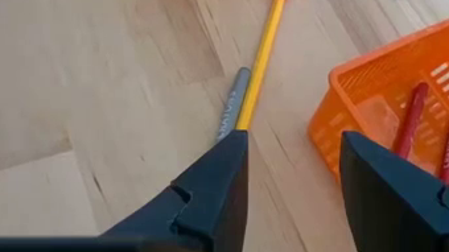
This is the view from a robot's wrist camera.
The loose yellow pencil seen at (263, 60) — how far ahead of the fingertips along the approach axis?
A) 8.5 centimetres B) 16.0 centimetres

B) 16.0 centimetres

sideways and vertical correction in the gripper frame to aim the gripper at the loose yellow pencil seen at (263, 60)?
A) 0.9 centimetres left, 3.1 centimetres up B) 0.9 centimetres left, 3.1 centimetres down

B) 0.9 centimetres left, 3.1 centimetres down

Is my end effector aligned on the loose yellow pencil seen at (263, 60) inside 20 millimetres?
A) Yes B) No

B) No

